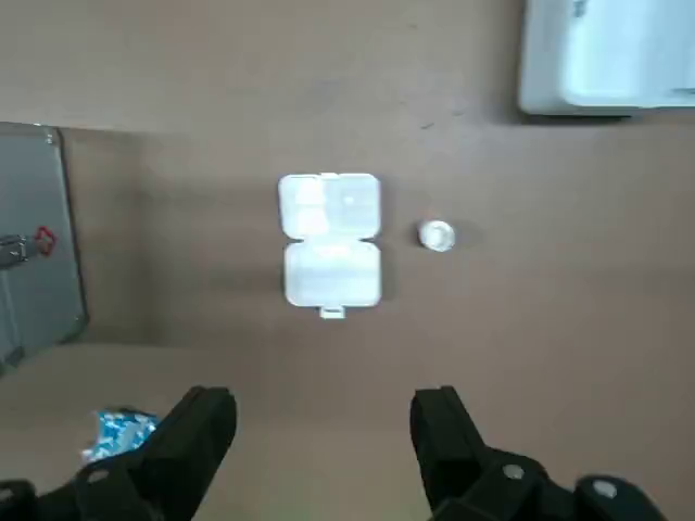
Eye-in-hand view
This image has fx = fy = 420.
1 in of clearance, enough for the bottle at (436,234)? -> nope
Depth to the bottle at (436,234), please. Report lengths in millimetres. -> 468 mm
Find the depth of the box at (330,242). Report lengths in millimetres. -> 490 mm
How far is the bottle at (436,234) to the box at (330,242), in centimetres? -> 12.0 cm
